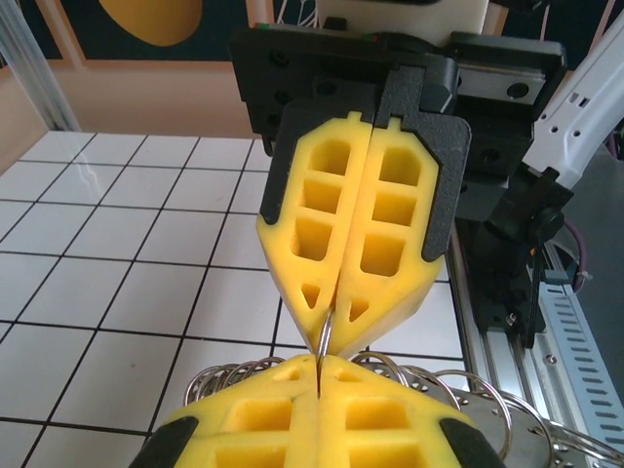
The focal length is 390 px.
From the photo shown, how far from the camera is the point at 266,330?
42.5 centimetres

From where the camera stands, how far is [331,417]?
6.5cm

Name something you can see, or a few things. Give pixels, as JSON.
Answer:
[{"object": "keyring", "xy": [327, 336]}]

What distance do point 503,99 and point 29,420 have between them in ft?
1.515

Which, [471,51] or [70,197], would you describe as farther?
[70,197]

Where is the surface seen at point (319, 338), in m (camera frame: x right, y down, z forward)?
(0.002, 0.026, 0.096)

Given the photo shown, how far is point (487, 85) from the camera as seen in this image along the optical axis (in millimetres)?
121

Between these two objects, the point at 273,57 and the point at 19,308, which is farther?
the point at 19,308

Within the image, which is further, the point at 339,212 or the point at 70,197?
the point at 70,197

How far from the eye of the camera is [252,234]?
526 mm

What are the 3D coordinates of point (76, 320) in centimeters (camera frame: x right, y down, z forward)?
(-26.7, 9.6, 43.7)

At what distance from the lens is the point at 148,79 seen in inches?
27.56

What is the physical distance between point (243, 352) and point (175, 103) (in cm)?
52.5

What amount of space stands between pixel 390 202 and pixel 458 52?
55 millimetres

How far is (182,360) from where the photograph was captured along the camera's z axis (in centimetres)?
40.1

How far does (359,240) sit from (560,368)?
1.300 ft

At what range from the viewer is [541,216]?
36.4 centimetres

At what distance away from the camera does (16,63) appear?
674 mm
